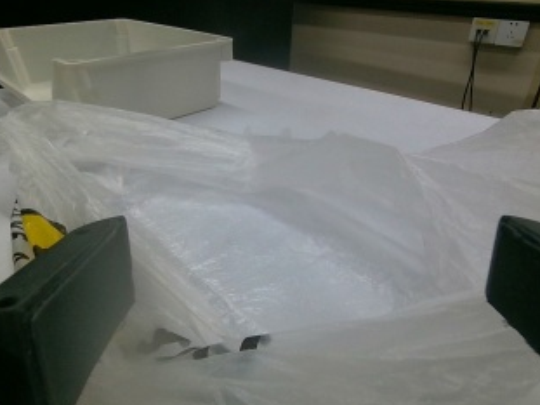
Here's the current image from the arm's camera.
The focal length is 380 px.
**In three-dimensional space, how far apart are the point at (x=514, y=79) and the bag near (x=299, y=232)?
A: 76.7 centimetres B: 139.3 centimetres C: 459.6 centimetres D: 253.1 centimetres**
B

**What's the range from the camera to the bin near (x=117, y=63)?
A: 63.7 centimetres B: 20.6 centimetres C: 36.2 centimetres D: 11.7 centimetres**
C

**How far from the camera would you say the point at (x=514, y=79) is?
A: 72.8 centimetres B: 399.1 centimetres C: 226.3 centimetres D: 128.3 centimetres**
D

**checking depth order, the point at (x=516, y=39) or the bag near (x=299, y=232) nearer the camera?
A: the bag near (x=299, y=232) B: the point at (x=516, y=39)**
A

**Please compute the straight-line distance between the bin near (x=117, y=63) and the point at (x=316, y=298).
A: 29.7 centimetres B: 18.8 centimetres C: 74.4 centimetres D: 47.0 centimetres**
A

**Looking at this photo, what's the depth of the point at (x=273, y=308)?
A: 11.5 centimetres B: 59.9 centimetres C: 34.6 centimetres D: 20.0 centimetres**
D

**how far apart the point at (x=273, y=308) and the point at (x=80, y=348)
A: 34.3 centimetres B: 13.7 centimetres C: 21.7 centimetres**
B

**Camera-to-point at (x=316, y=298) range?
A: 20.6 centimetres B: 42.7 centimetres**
A

